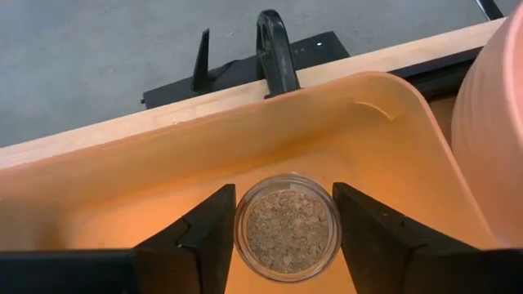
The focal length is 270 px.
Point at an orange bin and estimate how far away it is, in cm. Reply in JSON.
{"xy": [136, 188], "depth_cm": 13.6}
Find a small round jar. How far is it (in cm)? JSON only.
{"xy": [291, 182], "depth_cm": 9.8}
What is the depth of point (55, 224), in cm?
13.2
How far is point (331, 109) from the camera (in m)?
0.108
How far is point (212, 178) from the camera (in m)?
0.147
